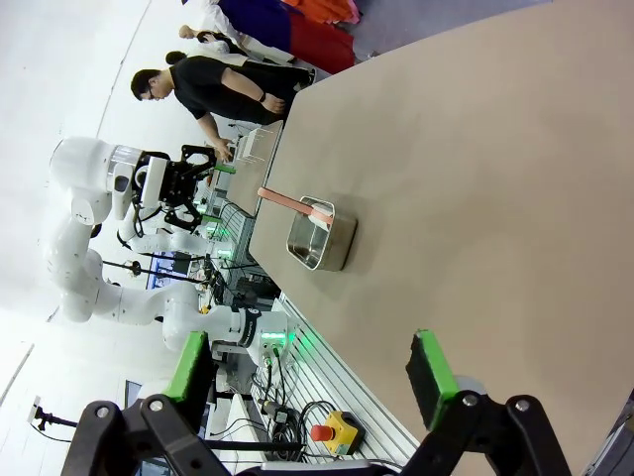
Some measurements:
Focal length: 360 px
Input: For the spot at pixel x=580, y=366 and the spot at pixel x=264, y=354, whose distance to the camera is larger? Tell me briefly.
Output: The spot at pixel x=264, y=354 sits farther back.
Input: What's the 3D distance the spot at pixel x=20, y=204 to the spot at pixel x=508, y=297 (m)? Tell me briefly.
Output: Best guess: 5.271 metres.
Input: In three-dimensional space, how far apart are the spot at pixel x=590, y=177 and the spot at pixel x=568, y=390 (m)? Tell me briefly.
Output: ~0.205 metres
Input: Between the spot at pixel x=568, y=390 and the spot at pixel x=550, y=247, which is further from where the shot was taken? Tell me briefly.
Output: The farther one is the spot at pixel x=550, y=247.
Input: What's farther from the viewpoint: the spot at pixel x=590, y=177 or the spot at pixel x=508, y=297? Tell me briefly.
Output: The spot at pixel x=508, y=297 sits farther back.
